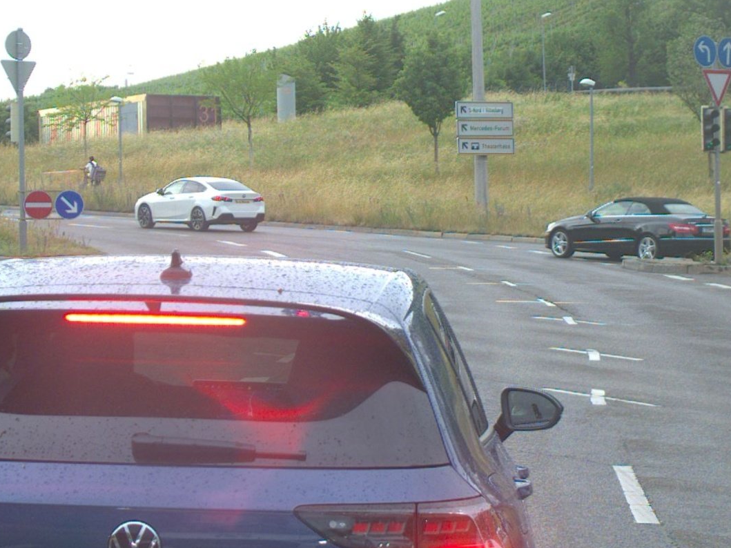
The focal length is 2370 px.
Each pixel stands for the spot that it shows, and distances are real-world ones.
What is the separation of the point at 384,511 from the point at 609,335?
24.1m

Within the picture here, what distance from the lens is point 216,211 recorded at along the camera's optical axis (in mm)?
63596

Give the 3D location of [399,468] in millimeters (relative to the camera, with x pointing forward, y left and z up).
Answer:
(4879, -70, -398)

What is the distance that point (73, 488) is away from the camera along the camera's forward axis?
490 centimetres

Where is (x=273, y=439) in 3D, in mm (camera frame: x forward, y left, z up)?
(5781, 225, -401)

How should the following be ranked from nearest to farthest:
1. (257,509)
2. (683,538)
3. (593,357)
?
(257,509)
(683,538)
(593,357)

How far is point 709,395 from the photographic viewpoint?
21.8m

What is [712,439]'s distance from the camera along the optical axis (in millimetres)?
17760

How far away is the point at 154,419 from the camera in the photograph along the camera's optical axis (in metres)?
4.99

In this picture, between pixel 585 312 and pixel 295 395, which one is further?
pixel 585 312

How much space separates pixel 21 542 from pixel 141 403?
40 cm

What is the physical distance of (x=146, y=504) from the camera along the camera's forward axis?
4.86 meters

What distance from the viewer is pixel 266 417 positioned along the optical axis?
198 inches

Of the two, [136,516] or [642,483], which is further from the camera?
[642,483]

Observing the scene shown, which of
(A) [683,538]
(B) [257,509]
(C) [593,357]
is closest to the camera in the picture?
(B) [257,509]

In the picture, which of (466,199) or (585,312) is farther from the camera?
(466,199)

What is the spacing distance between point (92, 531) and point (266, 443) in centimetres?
42

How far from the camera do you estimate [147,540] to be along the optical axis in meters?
4.84

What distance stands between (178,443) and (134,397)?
0.88m

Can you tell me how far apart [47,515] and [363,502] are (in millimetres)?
655

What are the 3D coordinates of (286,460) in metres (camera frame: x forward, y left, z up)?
(4.97, 0.17, -0.39)

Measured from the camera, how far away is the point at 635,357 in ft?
83.3

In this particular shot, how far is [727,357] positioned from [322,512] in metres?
21.0
